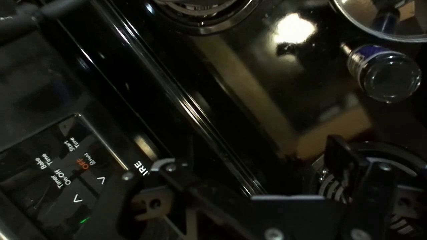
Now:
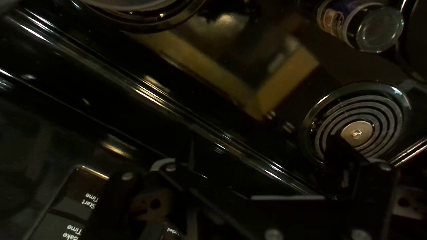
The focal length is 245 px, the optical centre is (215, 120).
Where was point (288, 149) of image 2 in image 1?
[290, 190]
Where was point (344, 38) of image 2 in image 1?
[358, 81]
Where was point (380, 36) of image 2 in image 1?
[391, 86]
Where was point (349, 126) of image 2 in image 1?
hidden
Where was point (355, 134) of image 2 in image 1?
hidden
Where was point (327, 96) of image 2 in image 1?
hidden
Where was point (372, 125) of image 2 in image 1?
hidden
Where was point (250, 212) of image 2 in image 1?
on the gripper
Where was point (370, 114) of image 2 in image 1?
hidden
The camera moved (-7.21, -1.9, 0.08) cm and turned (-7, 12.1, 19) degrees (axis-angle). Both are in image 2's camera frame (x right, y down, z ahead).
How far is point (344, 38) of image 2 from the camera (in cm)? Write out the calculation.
In image 1: (358, 81)
Lens distortion: small
Without the rotation = (358, 81) rotated by (7, -12.1, -19) degrees = (276, 20)
Disparity in x = 276 - 344 = -68 px
Pixels from centre = 276 - 215 = 61 px
Depth = (focal length * move right - pixels from centre * move ahead) / disparity = (245 * (-7.21) - 61 * 0.08) / (-68) = (-1766.45 - 4.88) / (-68) = -1771.33 / (-68) = 26.0 cm
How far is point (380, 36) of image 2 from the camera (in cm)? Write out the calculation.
In image 1: (391, 86)
Lens distortion: small
Without the rotation = (391, 86) rotated by (7, -12.1, -19) degrees = (304, 17)
Disparity in x = 304 - 380 = -76 px
Pixels from centre = 304 - 215 = 89 px
Depth = (focal length * move right - pixels from centre * move ahead) / disparity = (245 * (-7.21) - 89 * 0.08) / (-76) = (-1766.45 - 7.12) / (-76) = -1773.57 / (-76) = 23.3 cm
